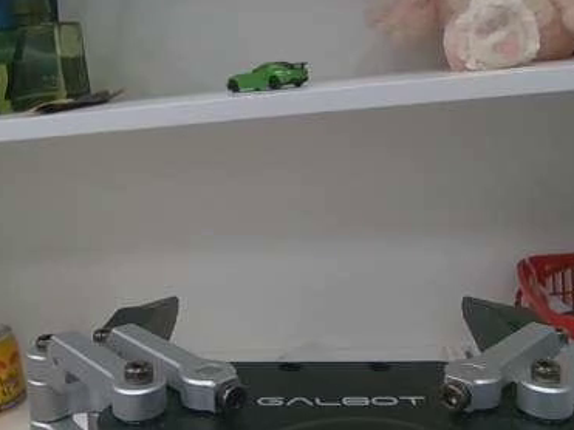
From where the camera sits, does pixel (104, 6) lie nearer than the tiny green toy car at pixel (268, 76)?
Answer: no
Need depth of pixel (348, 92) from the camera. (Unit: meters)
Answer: 0.470m
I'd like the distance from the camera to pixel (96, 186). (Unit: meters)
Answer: 0.782m
